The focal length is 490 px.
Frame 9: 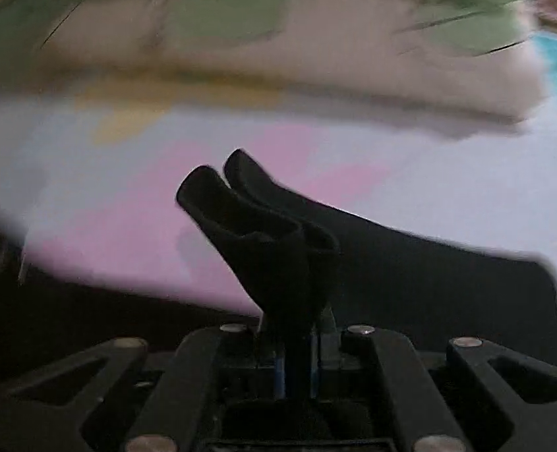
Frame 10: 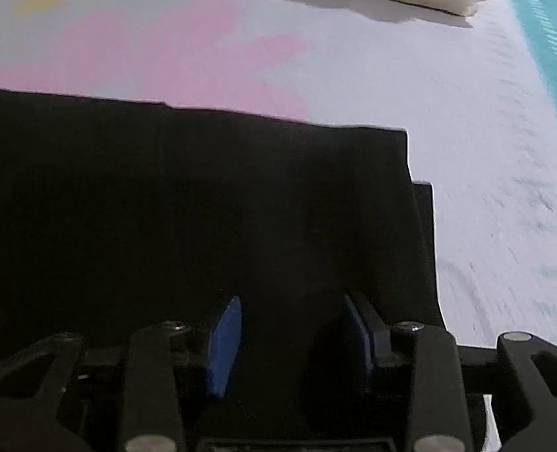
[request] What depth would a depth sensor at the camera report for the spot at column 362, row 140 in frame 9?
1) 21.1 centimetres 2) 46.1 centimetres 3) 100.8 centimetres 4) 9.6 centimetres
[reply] 2
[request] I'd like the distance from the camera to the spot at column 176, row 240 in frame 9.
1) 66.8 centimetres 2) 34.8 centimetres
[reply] 2
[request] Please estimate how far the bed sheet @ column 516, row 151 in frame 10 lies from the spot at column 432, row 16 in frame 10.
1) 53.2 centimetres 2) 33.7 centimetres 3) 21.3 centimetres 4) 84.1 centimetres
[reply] 3
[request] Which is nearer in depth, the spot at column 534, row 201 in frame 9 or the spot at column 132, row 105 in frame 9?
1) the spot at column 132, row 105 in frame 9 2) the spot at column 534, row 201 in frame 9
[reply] 2
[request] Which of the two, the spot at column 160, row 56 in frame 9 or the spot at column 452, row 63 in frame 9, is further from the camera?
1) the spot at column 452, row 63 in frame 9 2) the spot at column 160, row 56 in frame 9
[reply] 2
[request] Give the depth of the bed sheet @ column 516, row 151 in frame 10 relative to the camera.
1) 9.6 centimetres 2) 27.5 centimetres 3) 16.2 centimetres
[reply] 2
